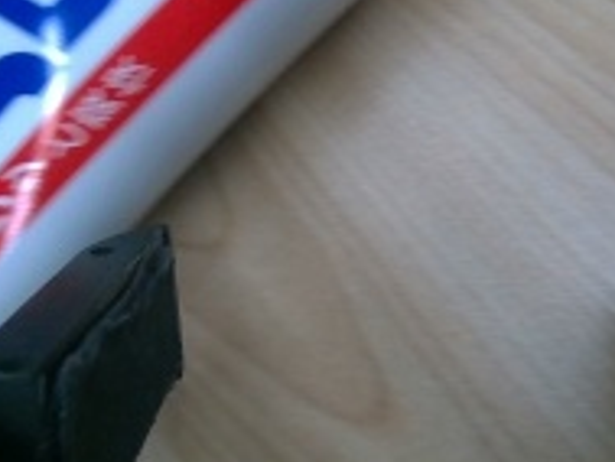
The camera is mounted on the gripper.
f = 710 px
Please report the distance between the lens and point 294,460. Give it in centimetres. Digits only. 10
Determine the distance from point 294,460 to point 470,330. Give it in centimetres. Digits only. 3
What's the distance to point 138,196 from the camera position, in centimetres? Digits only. 10
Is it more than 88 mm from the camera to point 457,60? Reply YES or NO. YES
